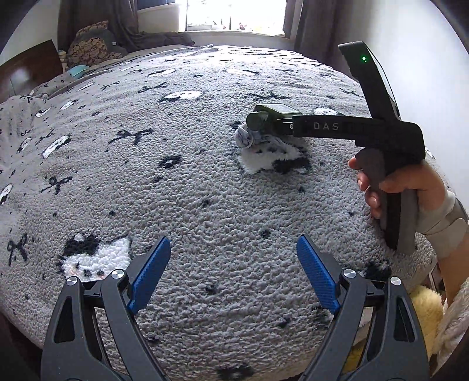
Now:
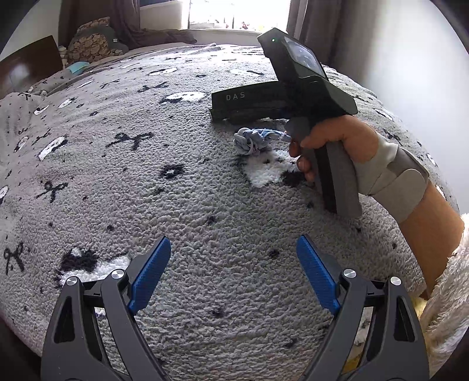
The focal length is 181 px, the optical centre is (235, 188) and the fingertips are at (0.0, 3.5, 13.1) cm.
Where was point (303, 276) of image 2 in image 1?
[294, 255]
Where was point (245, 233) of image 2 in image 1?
[238, 214]
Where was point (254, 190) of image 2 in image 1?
[246, 176]
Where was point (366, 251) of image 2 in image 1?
[359, 233]
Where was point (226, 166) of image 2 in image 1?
[221, 156]
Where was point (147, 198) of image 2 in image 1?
[146, 186]
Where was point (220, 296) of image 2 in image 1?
[213, 273]
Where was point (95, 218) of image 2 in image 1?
[98, 206]
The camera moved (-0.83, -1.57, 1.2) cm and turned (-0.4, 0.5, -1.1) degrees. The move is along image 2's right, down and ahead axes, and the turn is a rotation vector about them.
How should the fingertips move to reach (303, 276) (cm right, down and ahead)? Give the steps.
Same point in image 1: (294, 255)
Lens distortion: too large to triangulate
Depth by eye ≈ 12.9 cm
Right of the camera ≈ 5.7 cm
Down from the camera ≈ 7.2 cm
From the fingertips = (right, down, depth) − fingertips = (5.7, 7.2, 12.9) − (0.0, 3.5, 13.1) = (5.7, 3.7, -0.2) cm
Is that point where the fingertips would close? no
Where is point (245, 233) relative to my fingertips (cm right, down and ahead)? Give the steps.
Same point in image 1: (238, 214)
Lens distortion: small
Corrected for the turn = (238, 214) rotated by (0.4, -0.5, 1.1) degrees = (236, 213)
Shift in y = 213 − 233 = -20 px
Pixels from centre = 213 − 188 = 25 px
Depth = (focal length × move down − pixels from centre × move ahead) ÷ shift = (181 × (-1.57) − 25 × 1.2) ÷ (-20) = (-284.17 − 30) ÷ (-20) = -314.17 ÷ (-20) = 15.7 cm
Right of the camera = (x − centre x) × depth ÷ focal length = (245 − 235) × 15.7 ÷ 181 = 0.9 cm
Down from the camera = (y − centre y) × depth ÷ focal length = (233 − 188) × 15.7 ÷ 181 = 3.9 cm
From the fingertips = (right, down, depth) − fingertips = (0.9, 3.9, 15.7) − (0.0, 3.5, 13.1) = (0.9, 0.4, 2.6) cm
Is that point where the fingertips would close? no
